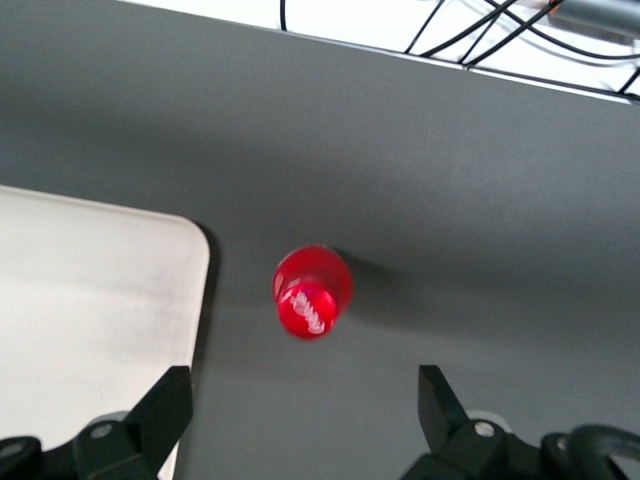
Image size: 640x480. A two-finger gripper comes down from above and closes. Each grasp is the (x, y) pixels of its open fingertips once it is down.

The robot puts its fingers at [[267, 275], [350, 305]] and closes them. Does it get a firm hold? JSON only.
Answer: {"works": true}

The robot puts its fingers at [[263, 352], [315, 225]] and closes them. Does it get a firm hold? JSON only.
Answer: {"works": true}

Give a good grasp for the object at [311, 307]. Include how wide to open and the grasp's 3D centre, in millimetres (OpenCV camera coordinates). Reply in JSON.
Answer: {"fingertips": [[261, 285], [352, 287]], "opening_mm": 51, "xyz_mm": [-10, 26, 217]}

